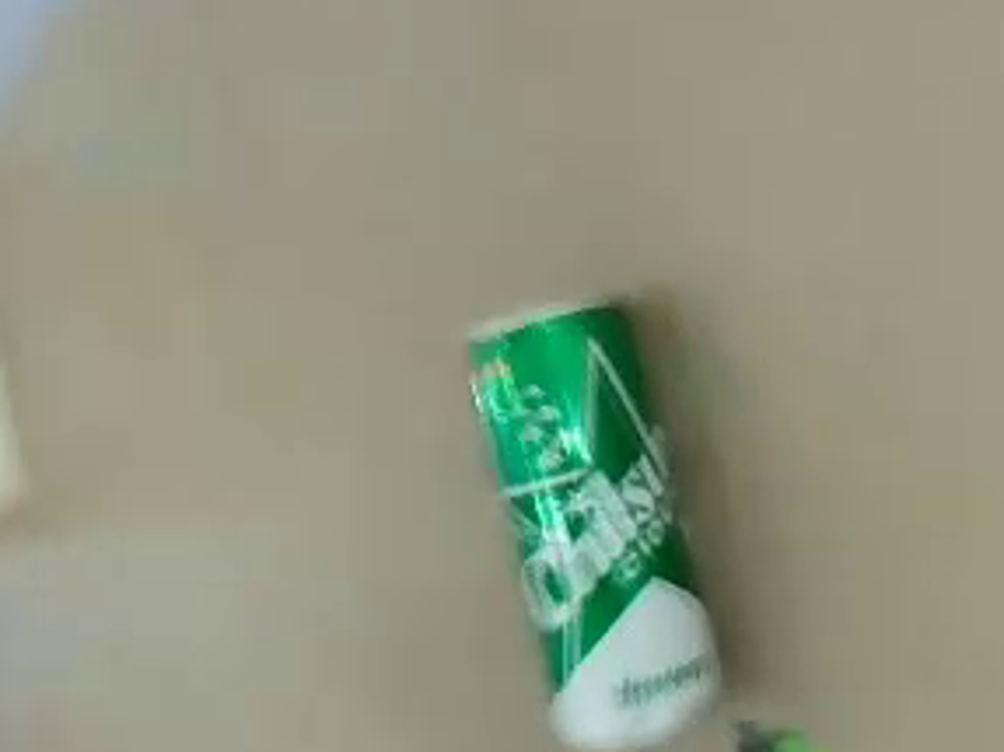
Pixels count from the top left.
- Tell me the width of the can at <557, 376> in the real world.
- 0.051 meters
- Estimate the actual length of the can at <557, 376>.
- 0.137 meters
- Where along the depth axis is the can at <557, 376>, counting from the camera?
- 0.381 meters
